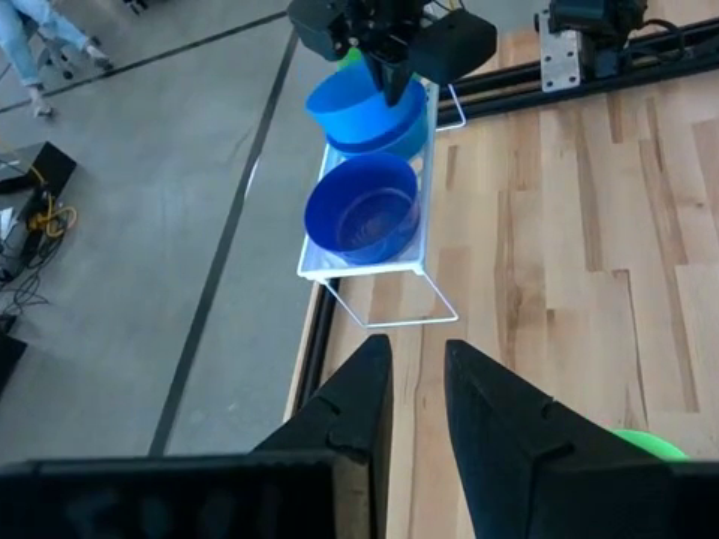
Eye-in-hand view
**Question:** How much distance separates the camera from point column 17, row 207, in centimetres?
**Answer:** Roughly 289.0 cm.

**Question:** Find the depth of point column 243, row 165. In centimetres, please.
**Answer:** Point column 243, row 165 sits about 240.5 cm away.

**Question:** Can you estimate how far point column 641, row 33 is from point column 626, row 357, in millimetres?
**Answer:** I get 481 mm.

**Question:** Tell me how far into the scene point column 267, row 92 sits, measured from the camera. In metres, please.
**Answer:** Maybe 2.676 m.

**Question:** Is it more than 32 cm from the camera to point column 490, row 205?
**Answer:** Yes

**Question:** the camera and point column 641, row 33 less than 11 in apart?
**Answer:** No

